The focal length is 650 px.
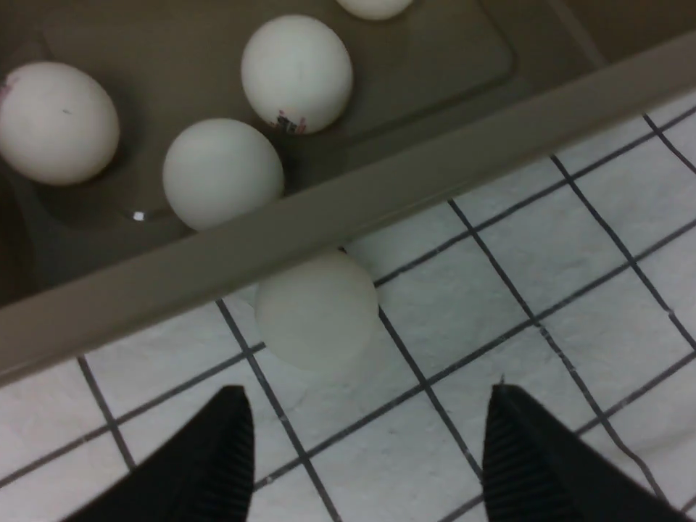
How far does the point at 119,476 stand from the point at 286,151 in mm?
127

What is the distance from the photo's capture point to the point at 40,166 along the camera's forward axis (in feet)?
0.699

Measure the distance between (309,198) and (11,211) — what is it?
0.136 m

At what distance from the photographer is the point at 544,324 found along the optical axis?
0.237 m

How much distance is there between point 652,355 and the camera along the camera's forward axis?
0.236 m

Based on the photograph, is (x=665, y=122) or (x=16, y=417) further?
(x=665, y=122)

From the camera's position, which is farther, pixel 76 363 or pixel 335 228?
pixel 76 363

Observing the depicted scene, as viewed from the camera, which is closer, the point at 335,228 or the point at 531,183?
the point at 335,228

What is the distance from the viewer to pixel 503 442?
0.104 metres

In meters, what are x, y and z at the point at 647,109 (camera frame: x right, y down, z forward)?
(0.077, -0.039, 0.169)

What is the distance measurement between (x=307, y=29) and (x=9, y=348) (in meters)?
0.149

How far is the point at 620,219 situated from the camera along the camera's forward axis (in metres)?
0.256

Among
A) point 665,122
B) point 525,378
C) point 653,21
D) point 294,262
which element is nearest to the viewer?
point 294,262

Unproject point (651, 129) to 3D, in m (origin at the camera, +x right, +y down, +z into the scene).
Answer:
(0.127, -0.055, 0.273)

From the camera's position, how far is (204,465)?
87mm

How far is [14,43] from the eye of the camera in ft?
0.839

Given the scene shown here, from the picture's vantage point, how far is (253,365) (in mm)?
222

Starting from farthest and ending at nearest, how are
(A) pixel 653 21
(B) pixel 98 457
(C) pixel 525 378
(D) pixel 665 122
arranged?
(D) pixel 665 122 → (A) pixel 653 21 → (C) pixel 525 378 → (B) pixel 98 457

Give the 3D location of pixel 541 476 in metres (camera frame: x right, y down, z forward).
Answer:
(0.026, 0.029, 0.087)

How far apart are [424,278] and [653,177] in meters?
0.107

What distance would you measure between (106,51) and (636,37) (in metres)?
0.209

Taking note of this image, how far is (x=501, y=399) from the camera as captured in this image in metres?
0.106

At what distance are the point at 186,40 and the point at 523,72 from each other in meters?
0.138
